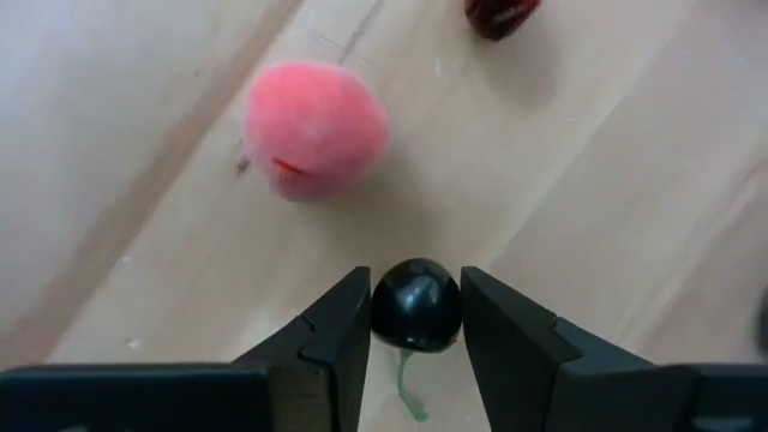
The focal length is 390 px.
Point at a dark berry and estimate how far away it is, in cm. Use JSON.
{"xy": [417, 305], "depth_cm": 9.9}
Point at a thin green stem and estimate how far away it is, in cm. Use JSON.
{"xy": [415, 408], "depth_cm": 12.5}
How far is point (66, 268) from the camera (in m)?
0.104
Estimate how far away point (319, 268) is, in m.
0.114
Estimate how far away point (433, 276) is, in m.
0.102
